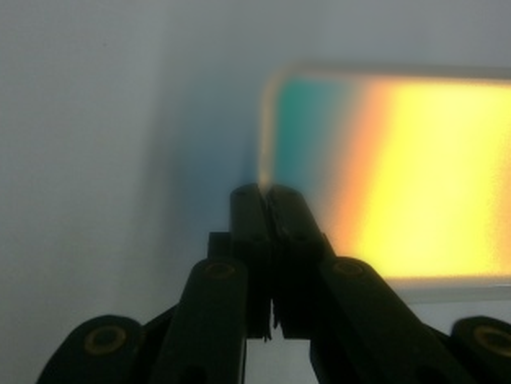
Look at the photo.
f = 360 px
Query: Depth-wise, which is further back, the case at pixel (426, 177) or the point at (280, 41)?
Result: point at (280, 41)
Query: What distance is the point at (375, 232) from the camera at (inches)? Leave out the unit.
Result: 3.9
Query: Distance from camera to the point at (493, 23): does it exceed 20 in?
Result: No
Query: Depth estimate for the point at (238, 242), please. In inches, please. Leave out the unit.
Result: 2.9
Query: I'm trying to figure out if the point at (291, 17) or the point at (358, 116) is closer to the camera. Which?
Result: point at (358, 116)
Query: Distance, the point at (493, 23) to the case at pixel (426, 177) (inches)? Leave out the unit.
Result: 6.4
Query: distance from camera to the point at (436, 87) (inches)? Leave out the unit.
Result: 3.6
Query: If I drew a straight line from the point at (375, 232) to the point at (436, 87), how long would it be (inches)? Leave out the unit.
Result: 1.6
